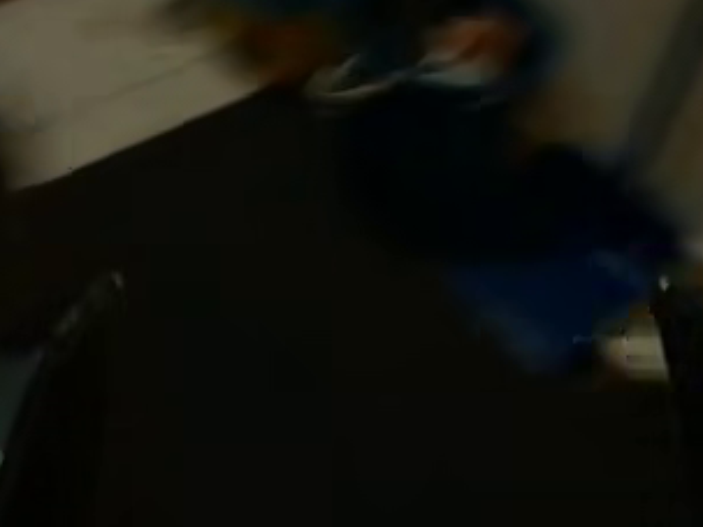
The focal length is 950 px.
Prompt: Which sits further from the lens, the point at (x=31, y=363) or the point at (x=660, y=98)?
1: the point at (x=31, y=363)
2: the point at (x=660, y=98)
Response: 2

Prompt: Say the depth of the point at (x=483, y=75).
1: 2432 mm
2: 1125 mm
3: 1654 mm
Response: 2

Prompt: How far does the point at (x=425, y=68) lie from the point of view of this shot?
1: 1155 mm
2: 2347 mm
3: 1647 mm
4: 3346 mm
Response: 1

